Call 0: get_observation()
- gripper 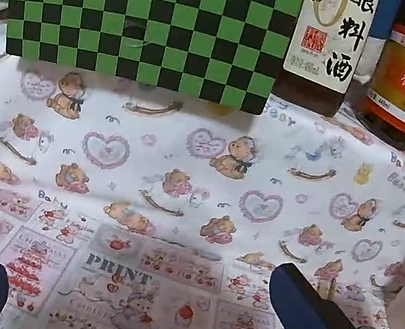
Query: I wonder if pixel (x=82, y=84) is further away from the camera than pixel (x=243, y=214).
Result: no
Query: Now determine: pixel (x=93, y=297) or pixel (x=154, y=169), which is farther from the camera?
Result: pixel (x=154, y=169)
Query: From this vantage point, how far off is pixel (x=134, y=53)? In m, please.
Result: 0.175
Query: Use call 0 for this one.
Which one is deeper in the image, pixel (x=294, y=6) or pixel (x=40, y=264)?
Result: pixel (x=40, y=264)
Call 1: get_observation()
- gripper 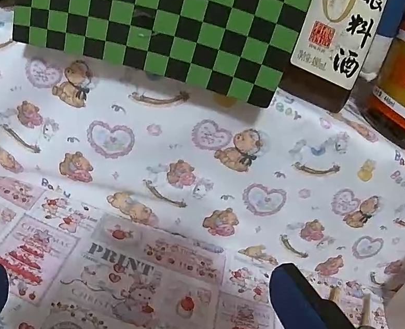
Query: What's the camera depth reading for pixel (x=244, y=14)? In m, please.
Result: 0.162
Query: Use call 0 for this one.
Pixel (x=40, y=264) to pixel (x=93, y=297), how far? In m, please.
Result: 0.049
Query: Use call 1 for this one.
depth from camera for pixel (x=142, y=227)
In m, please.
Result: 0.274
